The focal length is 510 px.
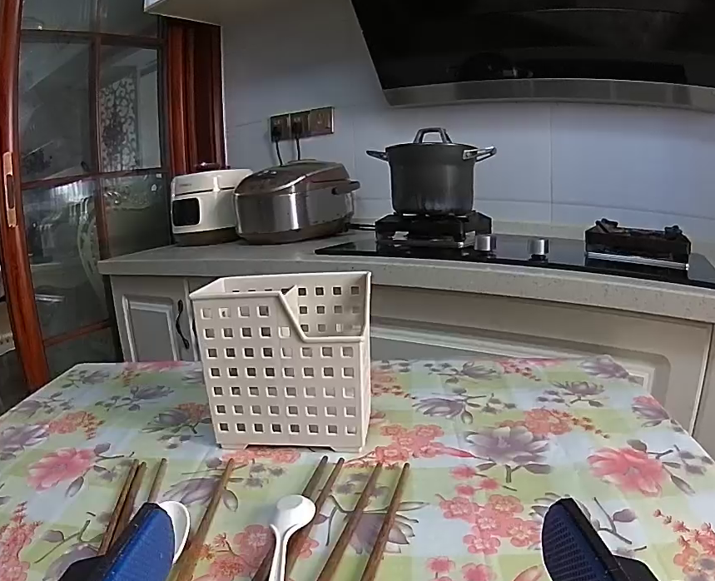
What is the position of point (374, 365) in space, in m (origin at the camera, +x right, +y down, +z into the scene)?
(0.022, 0.098, 0.665)

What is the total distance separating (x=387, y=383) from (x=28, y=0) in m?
1.65

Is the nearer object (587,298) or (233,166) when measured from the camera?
(587,298)

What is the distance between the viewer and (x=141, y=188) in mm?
1742

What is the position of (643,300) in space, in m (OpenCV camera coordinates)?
(0.424, 0.000, 0.682)

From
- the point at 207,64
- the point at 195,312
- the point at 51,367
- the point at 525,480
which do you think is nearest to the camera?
the point at 525,480

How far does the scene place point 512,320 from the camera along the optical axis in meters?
0.82

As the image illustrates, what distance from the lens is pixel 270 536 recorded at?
327mm

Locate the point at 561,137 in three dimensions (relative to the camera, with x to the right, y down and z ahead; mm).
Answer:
(530, -419, 1246)

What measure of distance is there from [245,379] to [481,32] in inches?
42.34

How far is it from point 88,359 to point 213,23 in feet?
4.30

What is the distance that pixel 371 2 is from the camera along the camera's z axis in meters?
1.19

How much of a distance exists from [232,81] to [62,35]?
66.8cm

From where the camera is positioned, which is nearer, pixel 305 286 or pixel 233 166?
pixel 305 286

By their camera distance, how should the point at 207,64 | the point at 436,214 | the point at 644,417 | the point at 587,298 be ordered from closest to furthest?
the point at 644,417 < the point at 587,298 < the point at 436,214 < the point at 207,64

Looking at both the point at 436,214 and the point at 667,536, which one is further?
the point at 436,214

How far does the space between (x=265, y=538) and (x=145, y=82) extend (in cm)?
181.7

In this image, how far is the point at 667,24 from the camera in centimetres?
88.7

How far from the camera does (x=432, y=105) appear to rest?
4.648 ft

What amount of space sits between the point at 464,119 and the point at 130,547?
1.44m

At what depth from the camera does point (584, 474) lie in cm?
38.4

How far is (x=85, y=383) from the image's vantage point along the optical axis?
0.65m

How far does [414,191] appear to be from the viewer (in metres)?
1.11
